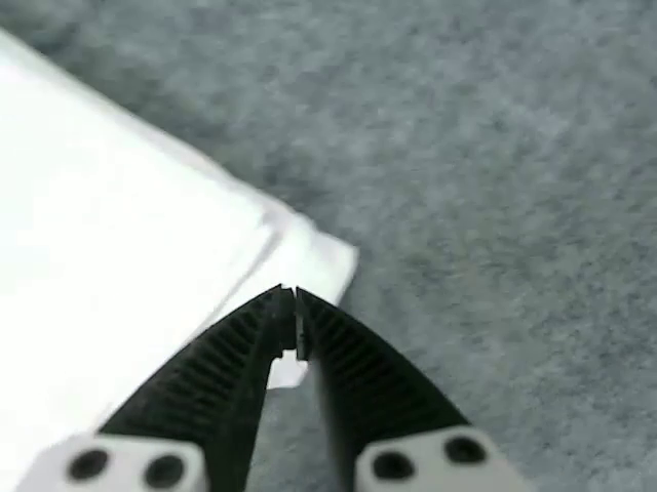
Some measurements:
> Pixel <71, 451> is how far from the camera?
Roughly 7.4 cm
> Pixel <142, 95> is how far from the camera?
Roughly 14.1 cm
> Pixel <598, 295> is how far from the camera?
Roughly 17.3 cm
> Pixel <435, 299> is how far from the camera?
Roughly 17.1 cm
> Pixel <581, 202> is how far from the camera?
Roughly 15.7 cm
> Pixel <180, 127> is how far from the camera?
Roughly 14.5 cm
